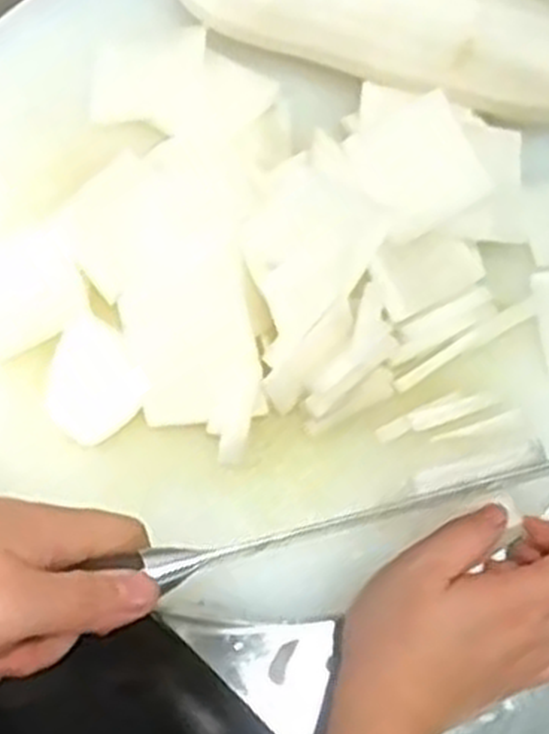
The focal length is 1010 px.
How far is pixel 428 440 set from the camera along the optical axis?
471 millimetres

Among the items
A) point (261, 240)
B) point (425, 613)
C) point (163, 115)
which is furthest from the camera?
point (163, 115)

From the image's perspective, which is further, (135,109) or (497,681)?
(135,109)

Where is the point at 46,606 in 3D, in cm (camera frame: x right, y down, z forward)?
(-7.3, 7.7, 32.2)

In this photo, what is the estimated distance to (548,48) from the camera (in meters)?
0.497

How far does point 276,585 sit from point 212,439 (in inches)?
2.84

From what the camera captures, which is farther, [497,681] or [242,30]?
[242,30]

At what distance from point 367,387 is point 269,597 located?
4.20 inches

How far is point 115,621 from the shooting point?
338 mm

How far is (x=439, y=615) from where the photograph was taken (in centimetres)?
41.5

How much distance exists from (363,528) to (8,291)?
0.205 metres

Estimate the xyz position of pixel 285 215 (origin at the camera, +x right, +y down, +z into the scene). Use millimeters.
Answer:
(5, -69, 462)

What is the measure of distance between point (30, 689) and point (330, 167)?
0.859 feet

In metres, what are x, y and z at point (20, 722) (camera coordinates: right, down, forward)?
(-0.099, 0.139, 0.389)

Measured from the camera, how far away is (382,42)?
1.603ft

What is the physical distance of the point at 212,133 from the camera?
1.685 feet

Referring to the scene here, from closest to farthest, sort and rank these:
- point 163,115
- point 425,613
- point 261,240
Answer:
point 425,613, point 261,240, point 163,115

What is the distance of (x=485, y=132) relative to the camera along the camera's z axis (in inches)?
19.39

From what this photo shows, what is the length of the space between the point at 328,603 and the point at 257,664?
0.143ft

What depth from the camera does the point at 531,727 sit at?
0.467 m

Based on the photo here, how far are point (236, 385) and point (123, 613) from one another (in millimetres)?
146

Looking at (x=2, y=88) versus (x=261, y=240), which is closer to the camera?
(x=261, y=240)

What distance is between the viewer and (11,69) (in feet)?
1.758
